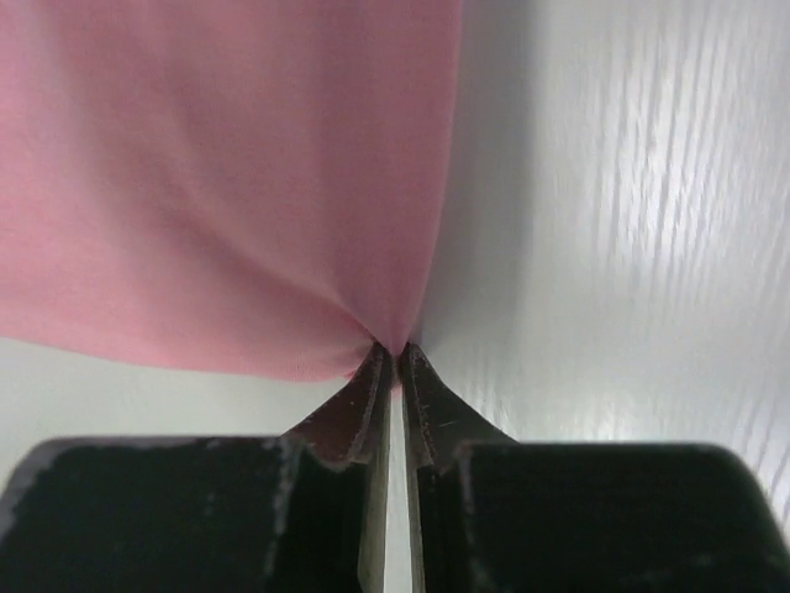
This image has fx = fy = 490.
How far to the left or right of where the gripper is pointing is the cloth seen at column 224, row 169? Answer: Left: 4.9 centimeters
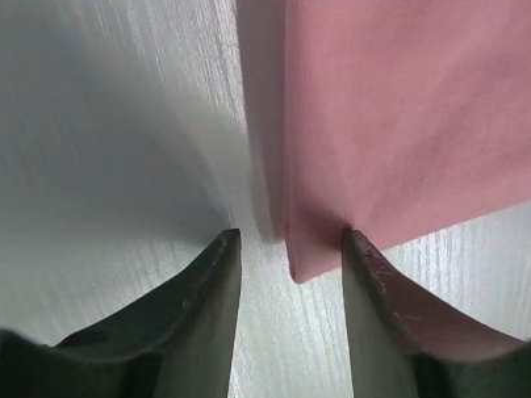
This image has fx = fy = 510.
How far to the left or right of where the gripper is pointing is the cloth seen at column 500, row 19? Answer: Right: 6.2 centimeters
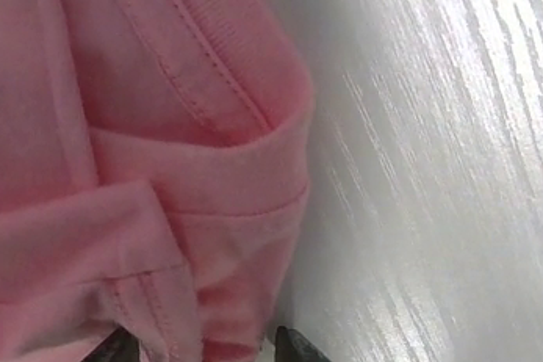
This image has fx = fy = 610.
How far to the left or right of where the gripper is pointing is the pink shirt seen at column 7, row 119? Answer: Left: 3.9 centimeters
